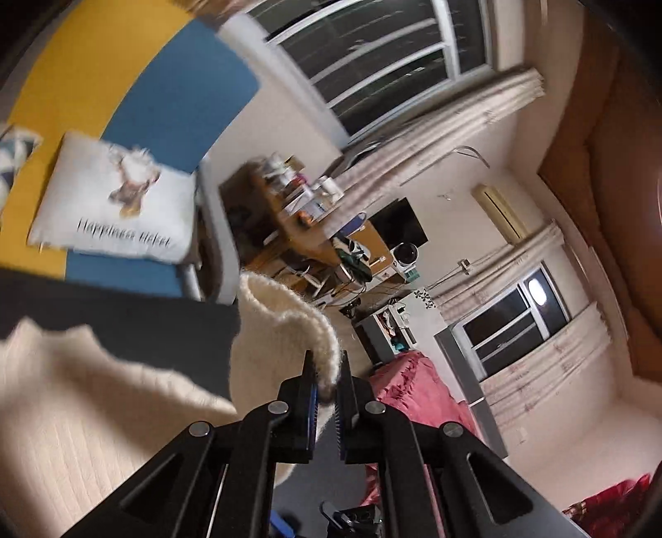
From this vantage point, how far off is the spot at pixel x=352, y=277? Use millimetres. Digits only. 1682
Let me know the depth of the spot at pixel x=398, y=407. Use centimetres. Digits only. 100.7
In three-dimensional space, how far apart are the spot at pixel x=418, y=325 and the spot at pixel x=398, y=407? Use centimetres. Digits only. 172.8
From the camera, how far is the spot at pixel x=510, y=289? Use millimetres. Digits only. 2381
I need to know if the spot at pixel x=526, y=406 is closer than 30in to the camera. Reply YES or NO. NO
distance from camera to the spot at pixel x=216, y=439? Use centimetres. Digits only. 6.2
